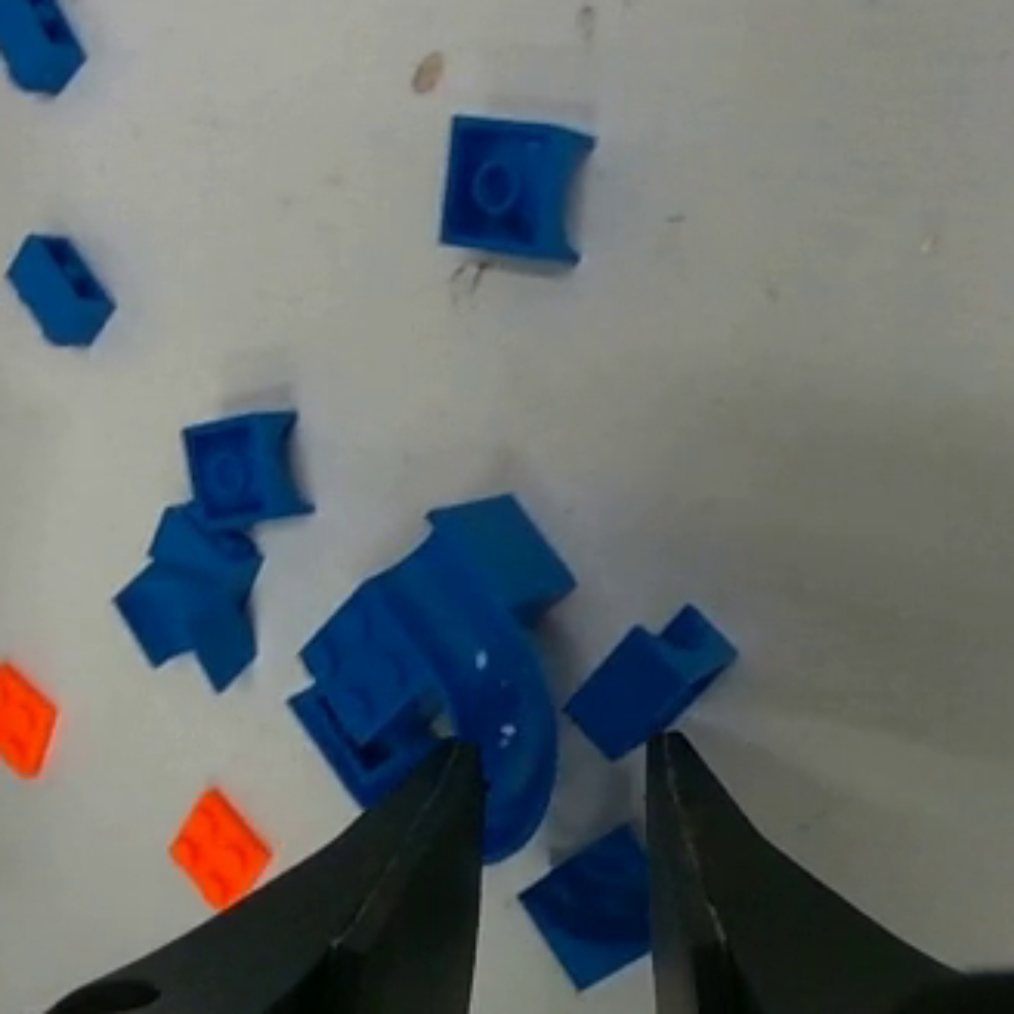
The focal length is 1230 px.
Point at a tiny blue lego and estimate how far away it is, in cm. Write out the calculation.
Location: (508, 199)
Endpoints: (507, 254), (524, 122)
Apparent span = √((524 − 507)² + (254 − 122)²) = 133 px
Physical span ≈ 1.6 cm
Depth = focal length × physical span / apparent span = 1230 × 1.6 / 133 = 14.8 cm
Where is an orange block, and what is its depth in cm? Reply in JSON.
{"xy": [217, 848], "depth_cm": 20.7}
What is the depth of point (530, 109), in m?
0.156
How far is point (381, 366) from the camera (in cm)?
17.4
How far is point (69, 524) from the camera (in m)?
0.212
